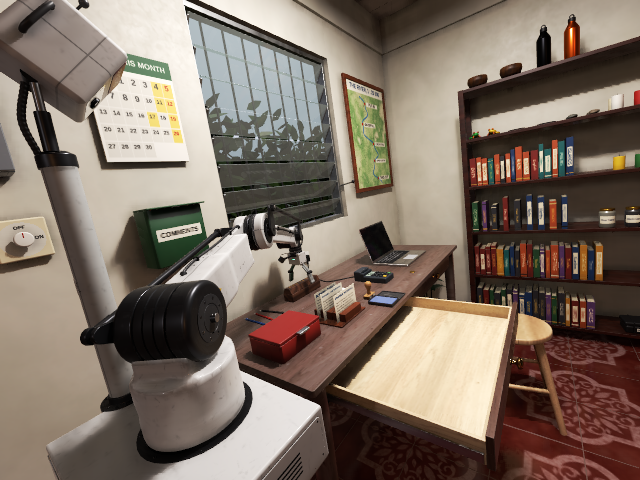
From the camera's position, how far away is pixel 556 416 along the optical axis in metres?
1.328

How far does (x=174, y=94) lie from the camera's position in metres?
1.094

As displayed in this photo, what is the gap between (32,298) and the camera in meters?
0.798

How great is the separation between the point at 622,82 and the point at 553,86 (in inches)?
13.24

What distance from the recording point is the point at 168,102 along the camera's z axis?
1.077 meters

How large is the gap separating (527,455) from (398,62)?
9.117 ft

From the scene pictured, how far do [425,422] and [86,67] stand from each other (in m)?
0.983

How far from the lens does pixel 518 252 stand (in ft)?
6.736

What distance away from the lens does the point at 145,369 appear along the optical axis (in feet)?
1.443

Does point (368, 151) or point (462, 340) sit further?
point (368, 151)

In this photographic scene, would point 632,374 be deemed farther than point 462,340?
Yes

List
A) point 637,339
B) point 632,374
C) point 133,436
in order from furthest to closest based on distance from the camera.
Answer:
point 637,339 → point 632,374 → point 133,436

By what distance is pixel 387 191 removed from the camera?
8.603ft

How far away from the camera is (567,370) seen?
5.603 feet

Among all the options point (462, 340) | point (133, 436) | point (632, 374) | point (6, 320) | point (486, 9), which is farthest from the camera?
point (486, 9)

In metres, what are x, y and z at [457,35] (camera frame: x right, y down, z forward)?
(1.051, -1.563, 2.197)

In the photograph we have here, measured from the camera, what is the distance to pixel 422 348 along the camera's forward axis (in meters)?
1.026

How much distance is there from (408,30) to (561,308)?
7.940ft

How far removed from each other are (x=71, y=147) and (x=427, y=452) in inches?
72.44

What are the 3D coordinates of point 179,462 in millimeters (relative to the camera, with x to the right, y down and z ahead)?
(-206, 326, 421)

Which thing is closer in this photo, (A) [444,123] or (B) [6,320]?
(B) [6,320]

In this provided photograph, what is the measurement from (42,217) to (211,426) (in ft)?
2.576

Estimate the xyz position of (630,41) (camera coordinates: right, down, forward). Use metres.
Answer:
(1.649, -1.054, 1.527)
